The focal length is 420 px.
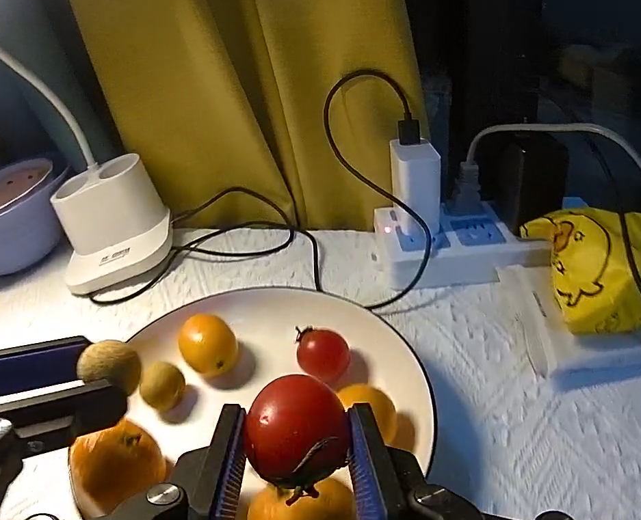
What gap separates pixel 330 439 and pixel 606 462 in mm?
153

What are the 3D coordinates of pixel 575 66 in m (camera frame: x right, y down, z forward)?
(0.275, -0.216, 0.362)

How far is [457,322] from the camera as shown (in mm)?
239

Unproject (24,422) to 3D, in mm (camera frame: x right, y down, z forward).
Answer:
(-105, 55, 115)

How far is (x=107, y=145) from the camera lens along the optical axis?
0.326m

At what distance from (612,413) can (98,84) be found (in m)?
0.431

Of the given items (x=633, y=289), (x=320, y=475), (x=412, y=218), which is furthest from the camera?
(x=412, y=218)

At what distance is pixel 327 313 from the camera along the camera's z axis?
0.745 ft

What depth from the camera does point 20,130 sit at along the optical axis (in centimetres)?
36.5

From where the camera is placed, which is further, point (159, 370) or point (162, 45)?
point (162, 45)

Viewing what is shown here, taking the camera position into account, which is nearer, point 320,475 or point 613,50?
point 320,475

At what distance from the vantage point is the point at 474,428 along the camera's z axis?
0.597 ft

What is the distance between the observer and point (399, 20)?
0.220 meters

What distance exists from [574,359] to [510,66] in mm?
214

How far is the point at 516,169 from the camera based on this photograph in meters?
0.243

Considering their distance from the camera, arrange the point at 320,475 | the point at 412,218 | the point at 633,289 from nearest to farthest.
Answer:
the point at 320,475 < the point at 633,289 < the point at 412,218

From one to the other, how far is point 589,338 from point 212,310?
0.213 metres

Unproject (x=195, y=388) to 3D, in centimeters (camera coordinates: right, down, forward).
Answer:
(-6.7, 6.8, 21.1)

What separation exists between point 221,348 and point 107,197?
7.22 inches

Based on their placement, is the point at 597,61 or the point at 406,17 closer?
the point at 406,17

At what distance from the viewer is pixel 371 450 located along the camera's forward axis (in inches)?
3.53

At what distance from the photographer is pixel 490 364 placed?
0.698ft

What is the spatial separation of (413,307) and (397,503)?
0.188 m
